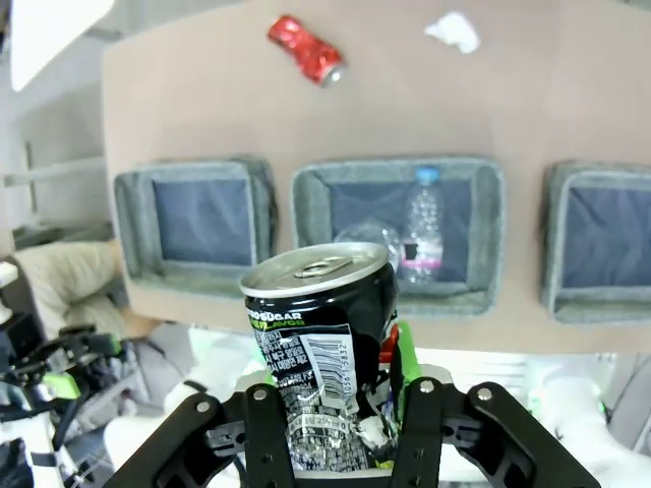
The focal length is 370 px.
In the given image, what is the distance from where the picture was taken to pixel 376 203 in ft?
1.81

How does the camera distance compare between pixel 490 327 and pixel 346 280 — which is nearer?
pixel 346 280

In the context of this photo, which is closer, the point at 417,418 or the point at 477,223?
the point at 417,418

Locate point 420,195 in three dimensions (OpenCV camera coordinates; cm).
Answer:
(13.5, -8.1, 50.2)

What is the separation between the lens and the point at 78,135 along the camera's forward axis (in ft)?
5.93

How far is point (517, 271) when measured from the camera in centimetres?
52.8

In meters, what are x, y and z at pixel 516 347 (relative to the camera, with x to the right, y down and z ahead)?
(0.328, 0.159, 0.563)

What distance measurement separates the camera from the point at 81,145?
71.53 inches

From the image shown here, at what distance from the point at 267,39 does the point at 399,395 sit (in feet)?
1.90

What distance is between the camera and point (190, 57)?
56.7cm

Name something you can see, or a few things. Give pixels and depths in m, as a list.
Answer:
- dark blue can (320, 305): 0.105 m

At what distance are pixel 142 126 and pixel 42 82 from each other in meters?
2.15

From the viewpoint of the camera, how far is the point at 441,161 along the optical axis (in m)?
0.44

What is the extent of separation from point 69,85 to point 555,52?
95.50 inches

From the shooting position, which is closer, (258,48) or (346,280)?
(346,280)

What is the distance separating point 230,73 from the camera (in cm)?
55.9

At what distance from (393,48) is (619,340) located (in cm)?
62.4

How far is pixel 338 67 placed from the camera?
51.2cm
